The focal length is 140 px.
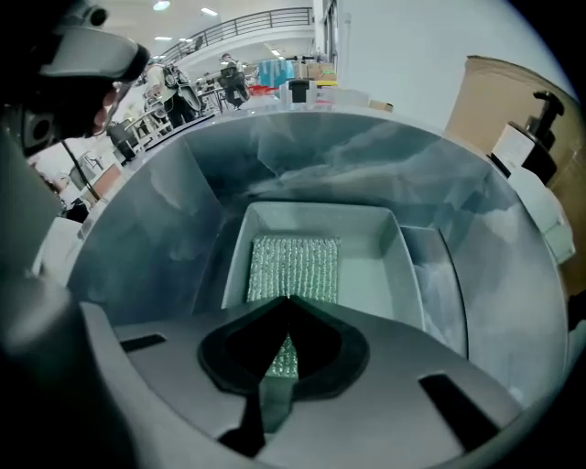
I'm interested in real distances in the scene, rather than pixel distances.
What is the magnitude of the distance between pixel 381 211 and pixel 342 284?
0.090 meters

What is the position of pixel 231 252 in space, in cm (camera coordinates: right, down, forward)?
(-7.3, 2.6, 15.5)

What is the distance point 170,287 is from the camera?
0.092 m

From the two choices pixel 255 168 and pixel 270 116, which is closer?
pixel 270 116

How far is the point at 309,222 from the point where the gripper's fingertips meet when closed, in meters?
0.083

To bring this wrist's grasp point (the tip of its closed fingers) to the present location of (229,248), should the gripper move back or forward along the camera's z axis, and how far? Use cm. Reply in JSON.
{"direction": "forward", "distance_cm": 5.1}

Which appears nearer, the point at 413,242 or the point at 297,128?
the point at 297,128

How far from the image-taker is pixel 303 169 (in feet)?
0.393

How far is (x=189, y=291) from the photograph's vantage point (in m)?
0.115

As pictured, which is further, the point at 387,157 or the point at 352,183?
the point at 352,183

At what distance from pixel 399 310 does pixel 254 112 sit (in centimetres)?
22.8

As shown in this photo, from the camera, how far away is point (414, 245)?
155mm

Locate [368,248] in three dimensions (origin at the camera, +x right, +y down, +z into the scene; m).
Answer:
(0.093, 0.022, 0.154)

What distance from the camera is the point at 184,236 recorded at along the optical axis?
0.363 feet

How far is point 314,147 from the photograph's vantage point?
0.101 metres

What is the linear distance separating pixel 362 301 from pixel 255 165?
0.173 metres

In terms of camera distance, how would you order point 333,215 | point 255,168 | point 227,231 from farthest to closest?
point 227,231 → point 333,215 → point 255,168

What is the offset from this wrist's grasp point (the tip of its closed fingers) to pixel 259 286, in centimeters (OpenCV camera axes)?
(-2.4, -0.1, 1.6)

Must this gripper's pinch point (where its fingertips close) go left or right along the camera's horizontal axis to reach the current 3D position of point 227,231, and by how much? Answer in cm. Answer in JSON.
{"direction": "left", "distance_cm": 7.7}

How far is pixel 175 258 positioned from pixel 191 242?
25 mm

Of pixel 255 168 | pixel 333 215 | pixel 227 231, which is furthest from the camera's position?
pixel 227 231

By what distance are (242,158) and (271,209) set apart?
0.059m

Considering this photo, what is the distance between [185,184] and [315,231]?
5.72 inches

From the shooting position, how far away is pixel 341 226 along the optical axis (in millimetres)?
153

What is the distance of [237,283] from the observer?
12.4cm

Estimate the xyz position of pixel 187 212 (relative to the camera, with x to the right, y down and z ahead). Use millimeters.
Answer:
(-100, -17, 112)

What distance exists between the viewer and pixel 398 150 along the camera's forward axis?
90 mm
